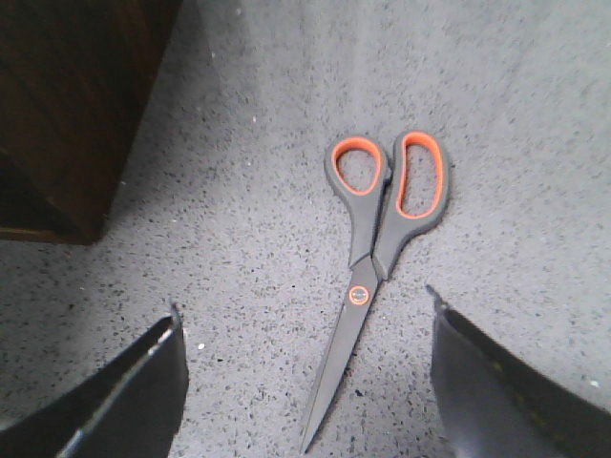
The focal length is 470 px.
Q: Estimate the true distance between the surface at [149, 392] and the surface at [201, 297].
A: 17.1 cm
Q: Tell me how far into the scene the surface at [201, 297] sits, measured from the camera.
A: 26.1 cm
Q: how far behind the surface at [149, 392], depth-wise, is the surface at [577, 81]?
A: 23.4 cm
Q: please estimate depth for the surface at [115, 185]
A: 29.3 cm
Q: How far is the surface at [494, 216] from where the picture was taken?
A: 28.0 cm
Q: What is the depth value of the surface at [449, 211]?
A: 28.3 cm
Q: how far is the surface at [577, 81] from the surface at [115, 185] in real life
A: 31.8 cm
